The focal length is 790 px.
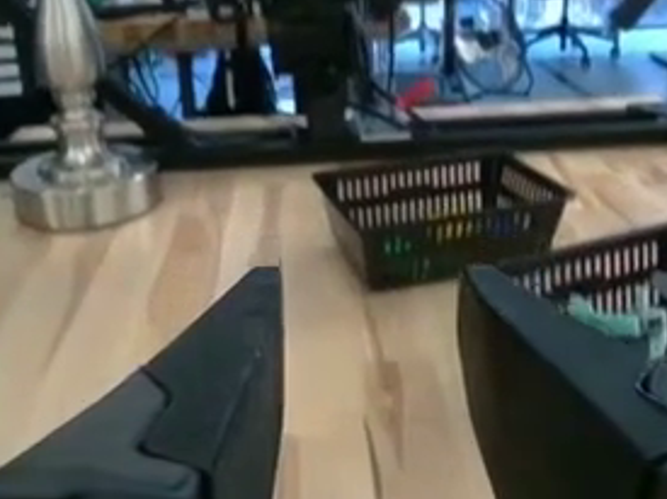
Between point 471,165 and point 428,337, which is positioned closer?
point 428,337

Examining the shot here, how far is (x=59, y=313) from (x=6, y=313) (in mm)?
36

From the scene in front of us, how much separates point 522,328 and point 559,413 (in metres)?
0.012

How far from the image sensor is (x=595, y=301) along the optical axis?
1.482ft

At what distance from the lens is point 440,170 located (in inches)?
23.86

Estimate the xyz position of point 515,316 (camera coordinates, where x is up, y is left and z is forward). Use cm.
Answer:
(-0.8, -2.1, 9.5)

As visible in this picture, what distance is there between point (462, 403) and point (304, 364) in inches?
3.56

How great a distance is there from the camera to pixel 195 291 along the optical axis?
1.744ft

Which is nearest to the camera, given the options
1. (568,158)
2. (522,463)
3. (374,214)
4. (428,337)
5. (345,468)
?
(522,463)

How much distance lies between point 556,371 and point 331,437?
0.319 meters

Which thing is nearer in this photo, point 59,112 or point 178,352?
point 178,352

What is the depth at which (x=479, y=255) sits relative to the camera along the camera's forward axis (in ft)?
1.736

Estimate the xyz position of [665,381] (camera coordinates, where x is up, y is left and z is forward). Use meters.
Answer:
(-0.012, -0.032, 0.077)

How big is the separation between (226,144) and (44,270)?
24.4 centimetres

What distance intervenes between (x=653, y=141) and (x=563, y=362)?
0.760m

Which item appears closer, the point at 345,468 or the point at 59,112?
the point at 345,468

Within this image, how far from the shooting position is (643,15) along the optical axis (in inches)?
155.18

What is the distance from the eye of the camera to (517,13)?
12.698 feet

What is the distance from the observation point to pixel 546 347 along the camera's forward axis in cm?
8.6

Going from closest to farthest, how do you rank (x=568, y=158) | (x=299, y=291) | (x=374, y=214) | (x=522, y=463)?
(x=522, y=463)
(x=299, y=291)
(x=374, y=214)
(x=568, y=158)

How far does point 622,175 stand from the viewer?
0.698m

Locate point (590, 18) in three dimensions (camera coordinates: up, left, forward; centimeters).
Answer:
(115.9, -128.3, 389.3)

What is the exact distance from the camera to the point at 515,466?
0.099 m
